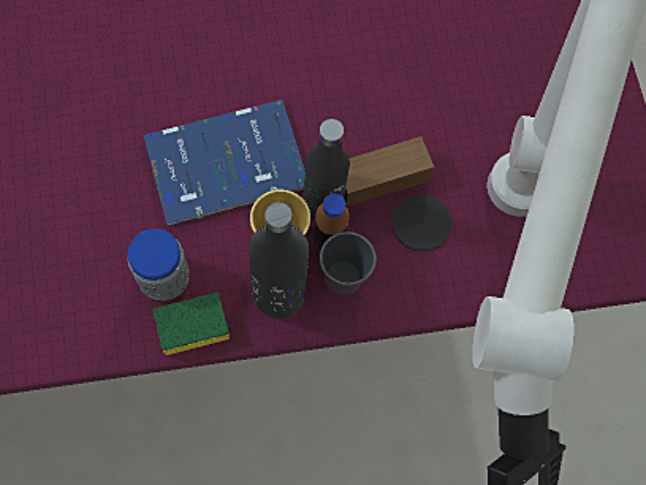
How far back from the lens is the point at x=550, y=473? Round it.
The point at x=550, y=473 appears at a camera distance of 0.9 m.
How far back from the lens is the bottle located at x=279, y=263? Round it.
The bottle located at x=279, y=263 appears at a camera distance of 1.0 m.
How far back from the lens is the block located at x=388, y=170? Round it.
The block located at x=388, y=170 appears at a camera distance of 1.2 m.
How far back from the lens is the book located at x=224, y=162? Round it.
The book located at x=224, y=162 appears at a camera distance of 1.3 m.
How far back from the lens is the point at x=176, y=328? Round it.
The point at x=176, y=328 appears at a camera distance of 1.2 m.
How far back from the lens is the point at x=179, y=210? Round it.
The point at x=179, y=210 appears at a camera distance of 1.2 m.
